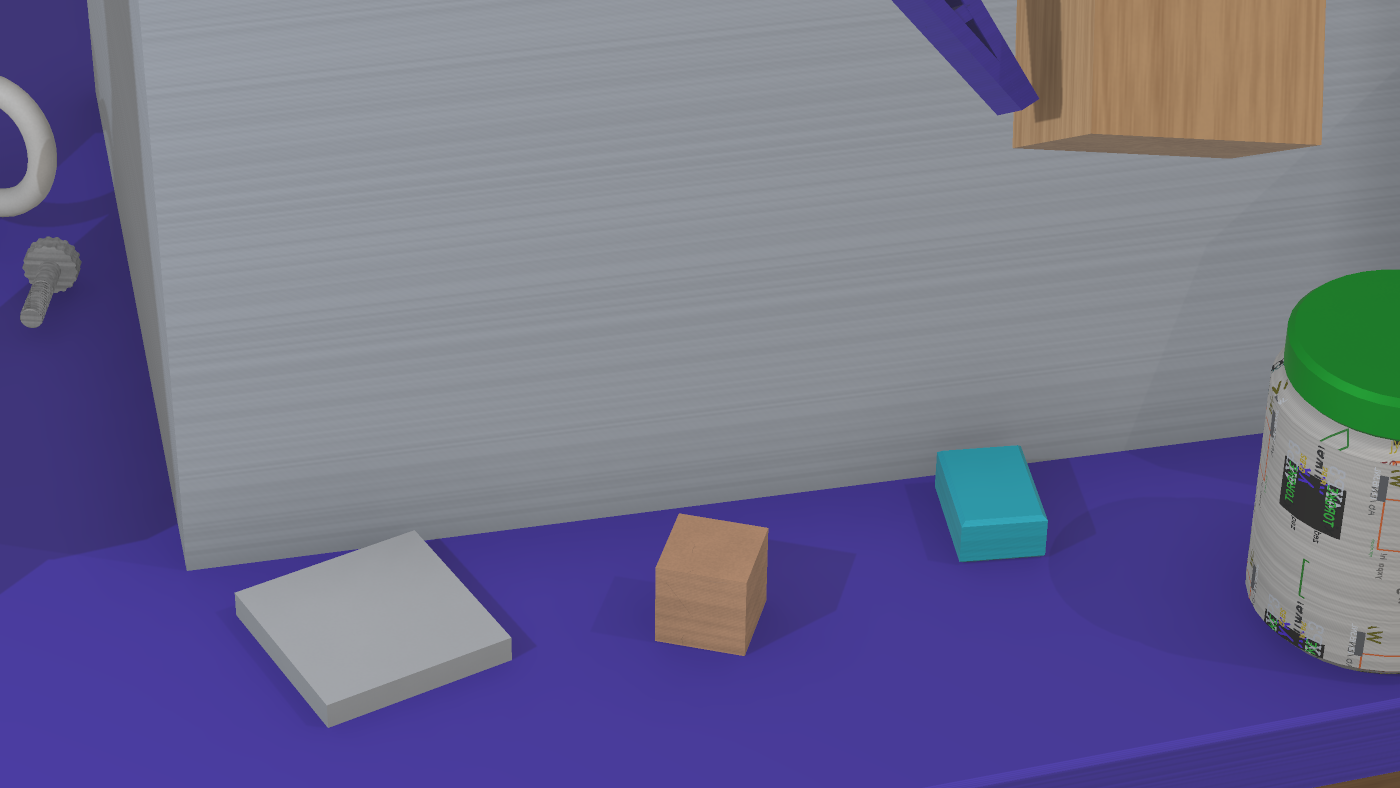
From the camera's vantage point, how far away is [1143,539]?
1175 mm

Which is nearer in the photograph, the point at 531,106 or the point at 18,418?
the point at 531,106

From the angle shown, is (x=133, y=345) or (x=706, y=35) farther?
(x=133, y=345)

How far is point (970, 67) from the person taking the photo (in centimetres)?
72.7

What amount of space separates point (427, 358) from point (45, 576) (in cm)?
14.0

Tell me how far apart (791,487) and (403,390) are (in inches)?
5.38

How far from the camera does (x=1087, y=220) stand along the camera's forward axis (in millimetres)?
1157

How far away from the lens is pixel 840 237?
3.739 feet

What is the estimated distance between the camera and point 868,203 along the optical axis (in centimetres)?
113.5

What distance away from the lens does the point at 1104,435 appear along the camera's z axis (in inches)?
47.59

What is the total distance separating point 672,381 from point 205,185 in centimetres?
16.7

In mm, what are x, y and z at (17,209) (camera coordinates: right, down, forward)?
(-237, -64, 1285)

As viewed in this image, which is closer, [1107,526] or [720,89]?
[720,89]

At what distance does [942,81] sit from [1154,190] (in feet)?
0.282

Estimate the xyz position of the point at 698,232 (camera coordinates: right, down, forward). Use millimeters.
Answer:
(0, -49, 1127)

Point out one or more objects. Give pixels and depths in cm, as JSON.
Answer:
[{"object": "block", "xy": [990, 503], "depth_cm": 116.2}, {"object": "tile", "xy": [372, 628], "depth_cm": 111.9}]

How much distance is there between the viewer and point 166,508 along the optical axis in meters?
1.182

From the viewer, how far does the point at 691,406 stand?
1164 mm
